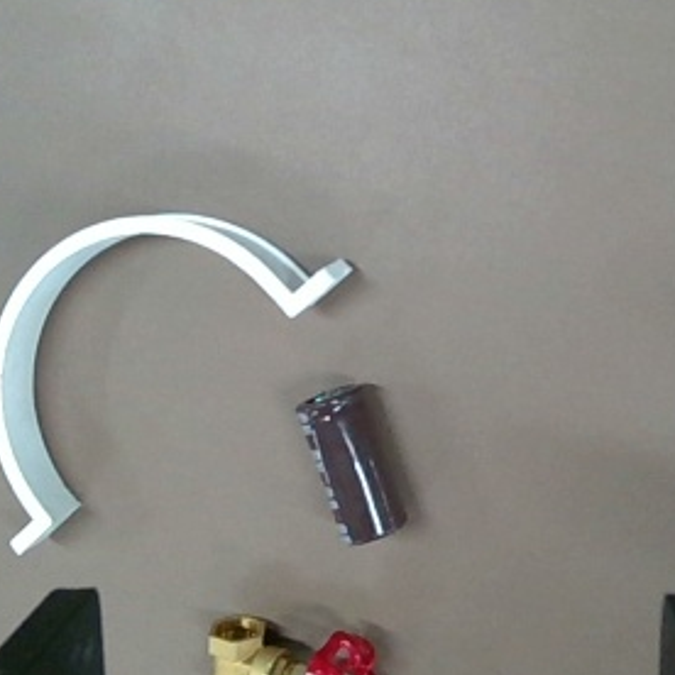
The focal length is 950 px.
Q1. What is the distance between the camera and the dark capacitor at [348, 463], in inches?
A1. 15.3 inches

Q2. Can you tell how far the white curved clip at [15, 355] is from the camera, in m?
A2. 0.422 meters

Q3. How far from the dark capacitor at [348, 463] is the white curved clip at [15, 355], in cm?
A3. 16.1 centimeters

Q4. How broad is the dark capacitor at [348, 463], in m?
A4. 0.028 meters

